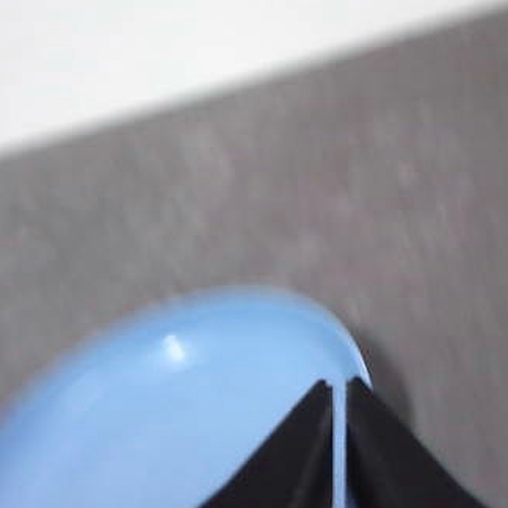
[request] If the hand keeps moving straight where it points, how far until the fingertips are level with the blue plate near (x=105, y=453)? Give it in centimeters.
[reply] Around 17.6 centimeters.
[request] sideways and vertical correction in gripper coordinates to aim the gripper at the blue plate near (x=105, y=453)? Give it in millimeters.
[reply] Left: 111 millimeters, down: 150 millimeters.
